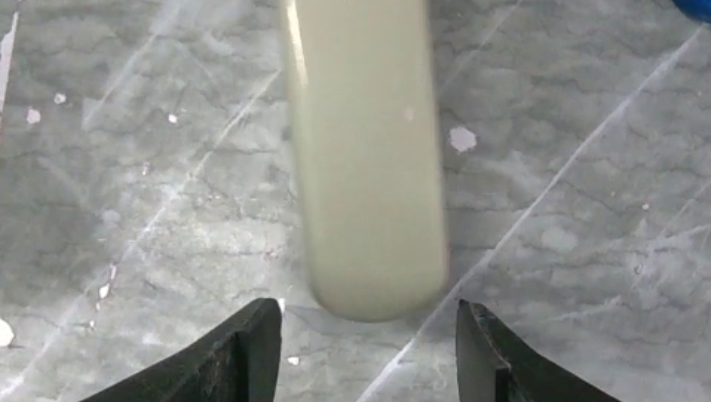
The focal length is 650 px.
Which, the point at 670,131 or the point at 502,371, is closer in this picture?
the point at 502,371

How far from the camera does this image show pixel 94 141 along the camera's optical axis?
0.174 m

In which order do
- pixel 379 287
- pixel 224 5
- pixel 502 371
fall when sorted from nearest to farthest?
pixel 502 371
pixel 379 287
pixel 224 5

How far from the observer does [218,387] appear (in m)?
0.104

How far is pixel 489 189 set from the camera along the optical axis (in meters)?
0.175

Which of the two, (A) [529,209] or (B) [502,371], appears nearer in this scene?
(B) [502,371]

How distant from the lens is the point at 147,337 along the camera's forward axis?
0.612ft

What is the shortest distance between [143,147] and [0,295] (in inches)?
2.39

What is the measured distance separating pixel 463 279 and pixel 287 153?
60mm

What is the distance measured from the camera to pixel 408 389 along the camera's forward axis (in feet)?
0.621

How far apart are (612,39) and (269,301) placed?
0.111 meters

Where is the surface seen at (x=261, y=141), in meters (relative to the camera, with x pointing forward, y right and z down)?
(0.173, -0.024, -0.015)

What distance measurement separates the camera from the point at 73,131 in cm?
17.3

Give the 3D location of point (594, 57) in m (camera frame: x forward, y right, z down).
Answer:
(0.166, 0.062, -0.037)

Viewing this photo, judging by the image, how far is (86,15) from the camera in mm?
166

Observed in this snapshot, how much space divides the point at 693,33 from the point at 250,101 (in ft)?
0.382

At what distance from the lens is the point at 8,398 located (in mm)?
192

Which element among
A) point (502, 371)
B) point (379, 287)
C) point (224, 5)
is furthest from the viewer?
point (224, 5)

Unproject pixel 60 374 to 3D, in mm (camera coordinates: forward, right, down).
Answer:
(190, -86, 51)

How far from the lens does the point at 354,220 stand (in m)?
0.132

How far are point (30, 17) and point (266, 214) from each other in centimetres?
7.6

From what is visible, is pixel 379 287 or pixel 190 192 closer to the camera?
pixel 379 287

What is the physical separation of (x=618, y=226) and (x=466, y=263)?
44 mm
